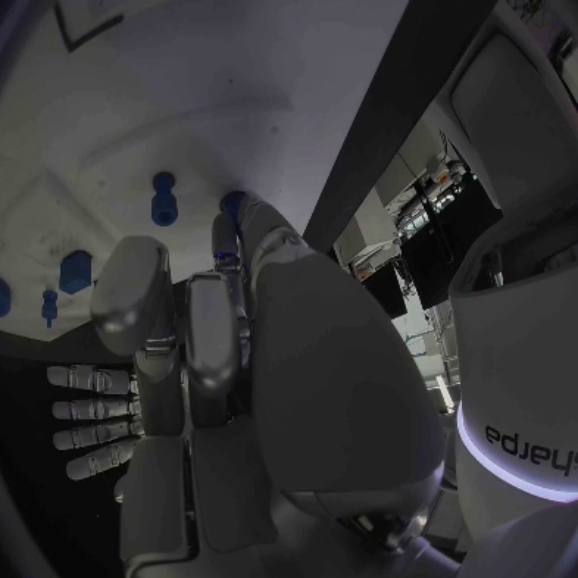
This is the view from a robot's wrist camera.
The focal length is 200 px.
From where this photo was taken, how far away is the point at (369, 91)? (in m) 0.095 metres.
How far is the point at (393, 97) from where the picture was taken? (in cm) 10.3 centimetres.
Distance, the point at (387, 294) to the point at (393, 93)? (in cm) 166.0 centimetres.
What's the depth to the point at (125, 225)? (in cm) 10.1 centimetres.
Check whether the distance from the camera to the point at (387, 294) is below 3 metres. Yes.
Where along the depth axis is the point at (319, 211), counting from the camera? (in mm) 219 millimetres.
